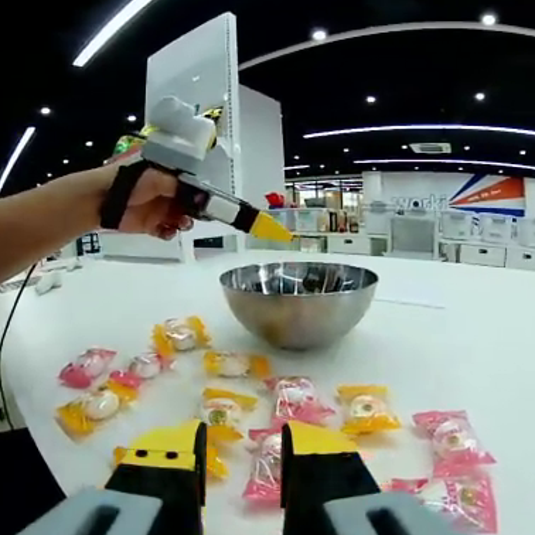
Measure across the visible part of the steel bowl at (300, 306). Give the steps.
Physical size ~ 15.6 cm
Opposite edges: (229, 305), (370, 305)
Size in pixels = 370 - 229 = 141 px
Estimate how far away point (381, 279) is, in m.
0.708
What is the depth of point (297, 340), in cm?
31.7
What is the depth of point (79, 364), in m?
0.288
